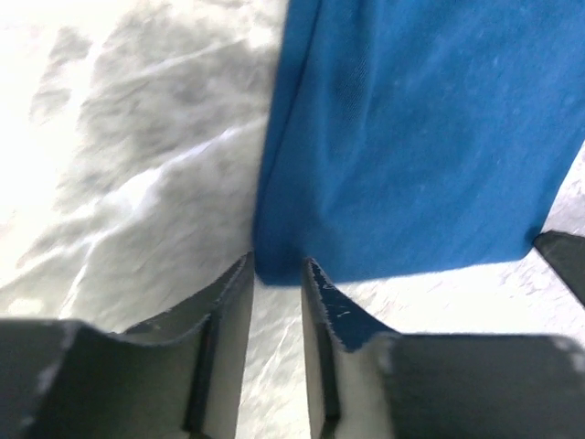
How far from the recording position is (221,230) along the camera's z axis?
5.76 inches

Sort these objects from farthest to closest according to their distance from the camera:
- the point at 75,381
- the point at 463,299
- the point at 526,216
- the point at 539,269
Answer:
the point at 539,269 → the point at 463,299 → the point at 526,216 → the point at 75,381

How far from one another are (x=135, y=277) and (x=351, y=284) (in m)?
0.112

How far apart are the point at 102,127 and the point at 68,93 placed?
0.042 ft

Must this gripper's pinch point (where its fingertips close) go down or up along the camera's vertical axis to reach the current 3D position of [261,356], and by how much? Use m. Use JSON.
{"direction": "down", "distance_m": 0.053}

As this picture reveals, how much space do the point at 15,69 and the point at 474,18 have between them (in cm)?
17.5

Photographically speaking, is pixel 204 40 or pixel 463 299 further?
pixel 463 299

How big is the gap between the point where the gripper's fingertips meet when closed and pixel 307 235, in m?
0.021

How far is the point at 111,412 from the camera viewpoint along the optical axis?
0.041 metres

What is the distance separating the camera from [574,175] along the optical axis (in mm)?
275

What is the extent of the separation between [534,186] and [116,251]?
9.94 inches

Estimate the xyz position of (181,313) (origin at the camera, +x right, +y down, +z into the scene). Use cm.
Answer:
(-2.6, 2.2, 8.5)

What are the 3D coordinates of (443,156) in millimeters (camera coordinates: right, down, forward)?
(78, -33, 183)

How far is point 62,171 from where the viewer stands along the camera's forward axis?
4.37 inches

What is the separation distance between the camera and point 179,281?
14.6 centimetres

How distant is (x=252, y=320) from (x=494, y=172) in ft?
0.534

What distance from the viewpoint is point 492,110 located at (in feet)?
0.615

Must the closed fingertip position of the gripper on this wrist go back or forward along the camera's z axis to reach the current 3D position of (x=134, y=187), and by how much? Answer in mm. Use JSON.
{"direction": "back", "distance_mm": 26}

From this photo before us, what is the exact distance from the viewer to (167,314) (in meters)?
0.085

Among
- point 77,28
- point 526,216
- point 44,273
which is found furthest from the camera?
point 526,216

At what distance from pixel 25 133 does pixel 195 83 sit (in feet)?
0.172

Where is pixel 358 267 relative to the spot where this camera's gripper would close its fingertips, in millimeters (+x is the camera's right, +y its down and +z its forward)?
(41, 6, 38)

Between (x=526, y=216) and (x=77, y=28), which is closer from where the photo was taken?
(x=77, y=28)

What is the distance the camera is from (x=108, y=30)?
103mm

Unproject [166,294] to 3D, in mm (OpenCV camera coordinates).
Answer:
(-51, 30, 146)

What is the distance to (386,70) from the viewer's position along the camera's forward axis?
149 mm

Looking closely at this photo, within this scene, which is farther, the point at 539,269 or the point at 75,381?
the point at 539,269
